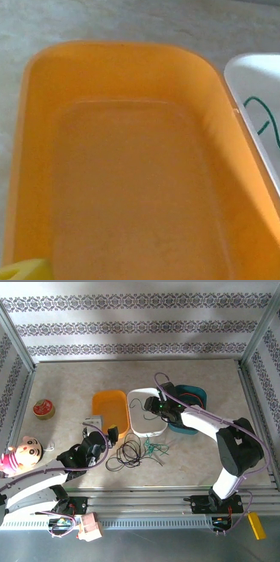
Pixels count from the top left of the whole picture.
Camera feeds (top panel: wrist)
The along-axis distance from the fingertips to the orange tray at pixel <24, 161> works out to 0.116 m.
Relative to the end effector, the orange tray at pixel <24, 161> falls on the left.
